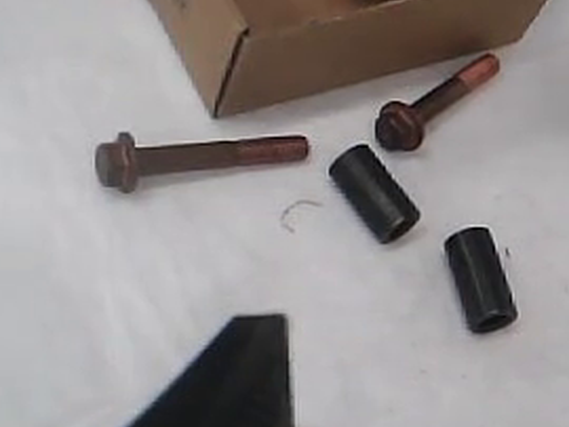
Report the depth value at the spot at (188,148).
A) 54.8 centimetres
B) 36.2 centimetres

B) 36.2 centimetres

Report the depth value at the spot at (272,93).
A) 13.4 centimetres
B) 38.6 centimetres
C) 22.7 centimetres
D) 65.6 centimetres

B) 38.6 centimetres

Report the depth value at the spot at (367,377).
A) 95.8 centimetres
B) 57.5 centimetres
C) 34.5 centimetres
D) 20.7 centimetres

C) 34.5 centimetres

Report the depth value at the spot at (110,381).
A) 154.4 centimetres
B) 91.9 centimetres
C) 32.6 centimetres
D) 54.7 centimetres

C) 32.6 centimetres

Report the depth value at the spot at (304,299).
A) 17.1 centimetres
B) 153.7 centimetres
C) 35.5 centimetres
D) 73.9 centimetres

C) 35.5 centimetres

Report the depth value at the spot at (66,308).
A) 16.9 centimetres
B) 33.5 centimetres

B) 33.5 centimetres

